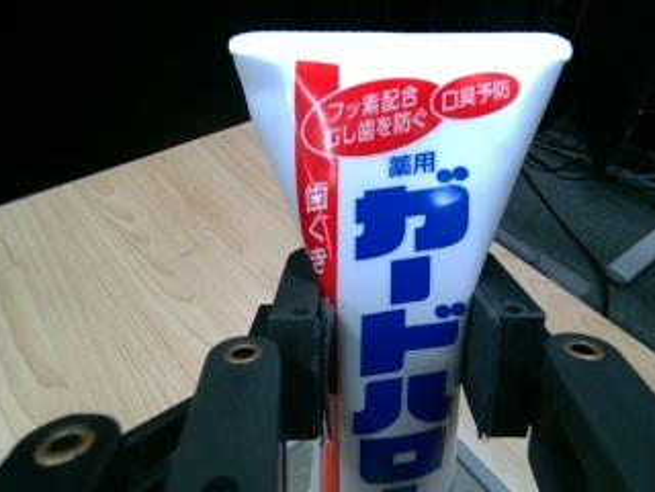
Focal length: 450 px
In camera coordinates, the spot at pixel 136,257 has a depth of 15 in.
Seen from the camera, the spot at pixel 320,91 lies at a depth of 3 in.
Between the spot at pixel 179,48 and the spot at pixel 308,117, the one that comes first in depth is the spot at pixel 308,117.
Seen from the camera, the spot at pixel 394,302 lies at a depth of 3 in.
